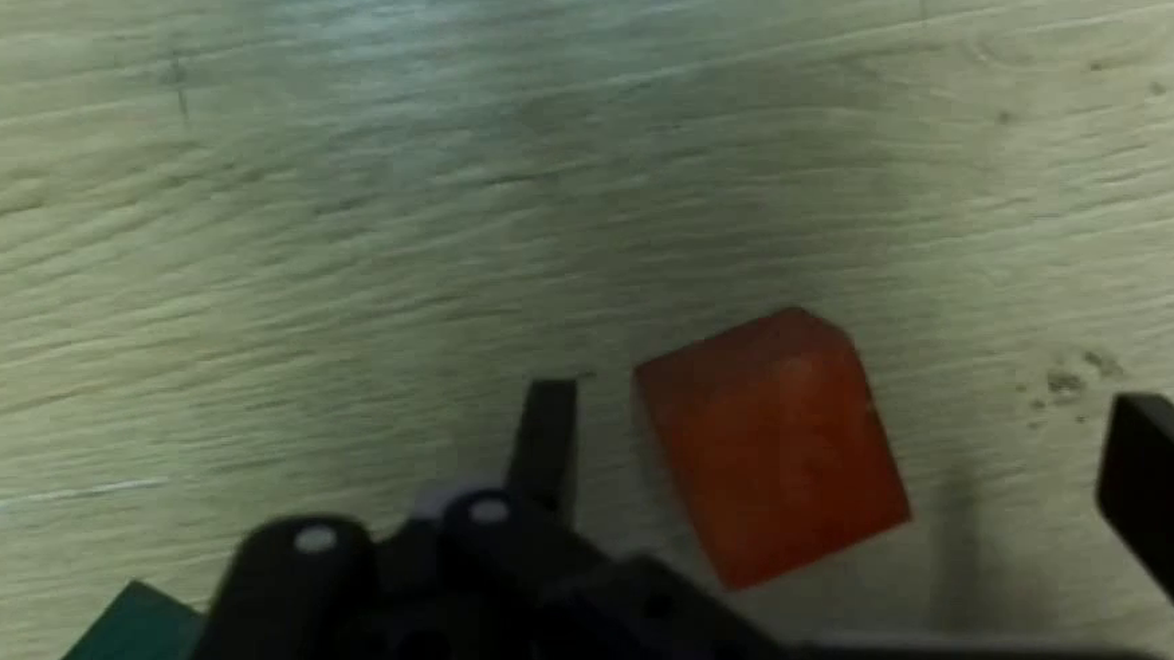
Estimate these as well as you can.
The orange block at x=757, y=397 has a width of 0.039 metres.
